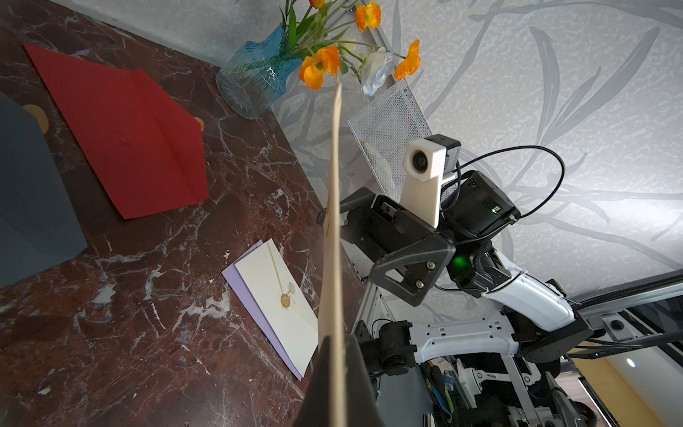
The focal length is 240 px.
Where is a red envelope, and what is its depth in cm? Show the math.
Location: (138, 137)
Edge pixels: (78, 142), (165, 93)
Apparent size = √((165 − 78)² + (142 − 93)²) = 100 px
True size ≈ 14.8 cm
Distance = focal length × true size / apparent size = 240 × 14.8 / 100 = 35.5 cm
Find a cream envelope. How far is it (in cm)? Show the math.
Location: (292, 322)
Edge pixels: (252, 251), (312, 355)
Apparent size = √((312 − 252)² + (355 − 251)²) = 120 px
True size ≈ 21.9 cm
Distance = focal length × true size / apparent size = 240 × 21.9 / 120 = 43.8 cm
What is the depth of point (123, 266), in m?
0.27
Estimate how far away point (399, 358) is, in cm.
50.1
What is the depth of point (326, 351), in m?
0.08
